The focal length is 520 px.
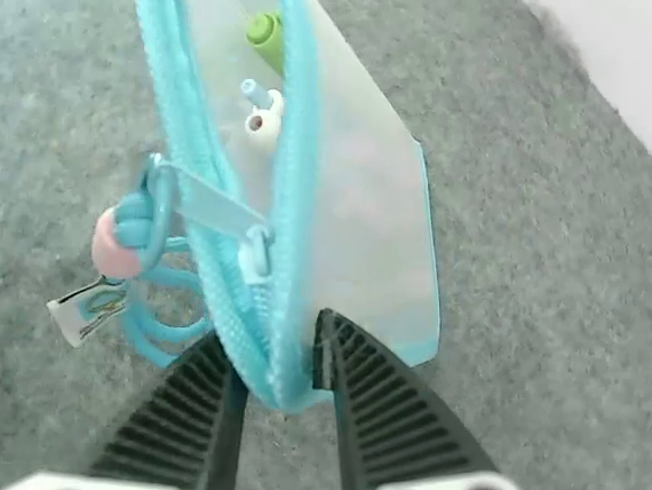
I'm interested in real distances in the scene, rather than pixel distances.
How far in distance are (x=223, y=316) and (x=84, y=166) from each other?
0.192m

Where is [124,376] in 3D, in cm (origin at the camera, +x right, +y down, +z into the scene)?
(-9.5, 6.2, 24.4)

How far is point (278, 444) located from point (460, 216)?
16.8cm

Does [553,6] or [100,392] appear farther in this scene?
[553,6]

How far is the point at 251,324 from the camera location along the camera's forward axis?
0.116m

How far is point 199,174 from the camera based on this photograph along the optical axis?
0.385ft

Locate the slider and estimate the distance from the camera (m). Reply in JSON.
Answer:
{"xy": [256, 251], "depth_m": 0.118}

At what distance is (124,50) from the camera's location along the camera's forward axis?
0.931 feet

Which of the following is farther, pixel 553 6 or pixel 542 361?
pixel 553 6

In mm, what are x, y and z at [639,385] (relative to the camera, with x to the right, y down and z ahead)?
(191, 85, 322)

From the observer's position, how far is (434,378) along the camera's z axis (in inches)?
11.29

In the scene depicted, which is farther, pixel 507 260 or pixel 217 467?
pixel 507 260

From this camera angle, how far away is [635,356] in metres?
0.327

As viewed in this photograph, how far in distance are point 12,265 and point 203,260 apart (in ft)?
0.581

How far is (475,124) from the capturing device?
33.6 centimetres

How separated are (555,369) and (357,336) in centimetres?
23.3

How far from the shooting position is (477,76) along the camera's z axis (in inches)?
13.54

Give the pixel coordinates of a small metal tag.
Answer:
[77,302]

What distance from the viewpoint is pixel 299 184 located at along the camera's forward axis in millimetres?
126
